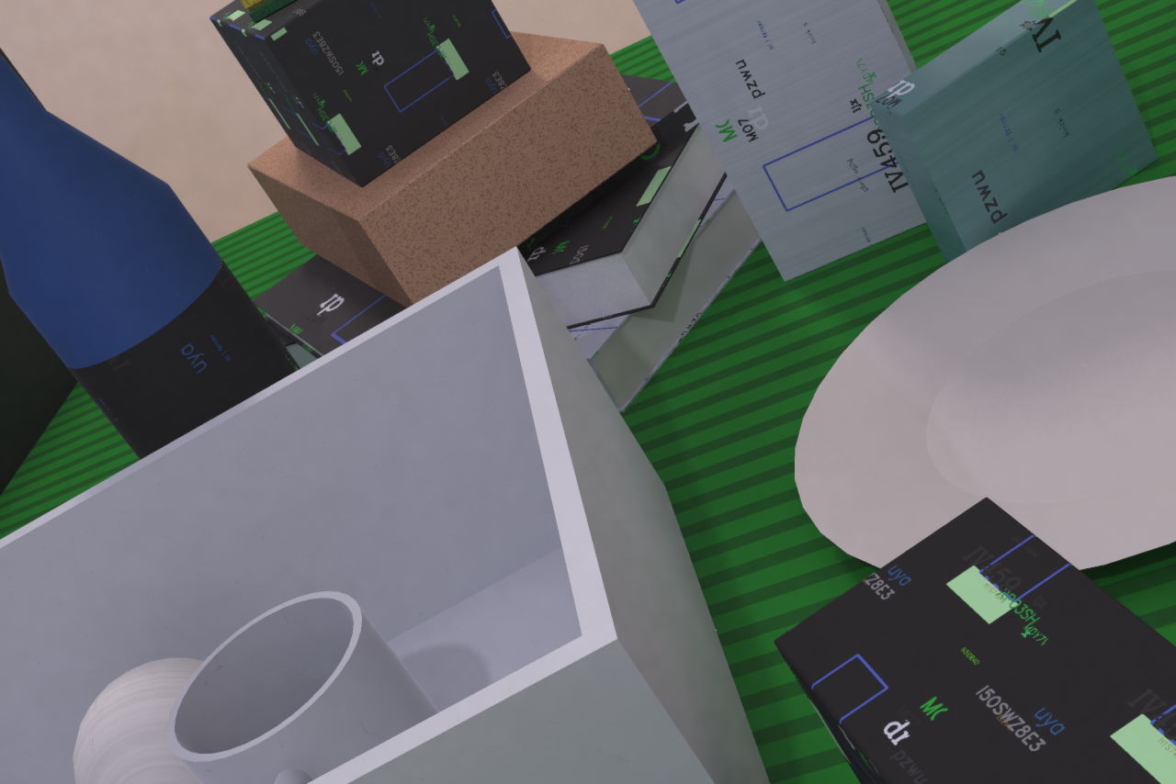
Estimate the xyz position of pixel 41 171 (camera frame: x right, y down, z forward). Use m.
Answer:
(-0.207, -0.084, 0.643)

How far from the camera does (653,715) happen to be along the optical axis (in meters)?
0.406

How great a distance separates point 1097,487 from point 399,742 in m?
0.252

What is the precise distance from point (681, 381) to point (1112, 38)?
269mm

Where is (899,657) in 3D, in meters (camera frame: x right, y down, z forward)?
(0.075, 0.064, 0.410)

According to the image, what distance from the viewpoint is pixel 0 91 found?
638mm

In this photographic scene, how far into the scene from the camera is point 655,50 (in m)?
1.132

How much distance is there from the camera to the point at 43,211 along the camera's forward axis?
643 millimetres

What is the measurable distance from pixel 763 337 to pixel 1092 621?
361 mm

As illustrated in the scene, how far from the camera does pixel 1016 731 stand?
1.220 feet

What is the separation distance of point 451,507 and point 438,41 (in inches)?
8.63

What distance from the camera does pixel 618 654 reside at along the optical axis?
1.303 ft

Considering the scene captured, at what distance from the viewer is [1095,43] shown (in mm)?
664

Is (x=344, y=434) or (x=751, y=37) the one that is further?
(x=751, y=37)

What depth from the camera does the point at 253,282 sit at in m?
1.165

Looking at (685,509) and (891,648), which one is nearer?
(891,648)

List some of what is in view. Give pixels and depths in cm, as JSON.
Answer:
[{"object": "box", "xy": [469, 175], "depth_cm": 74.0}]
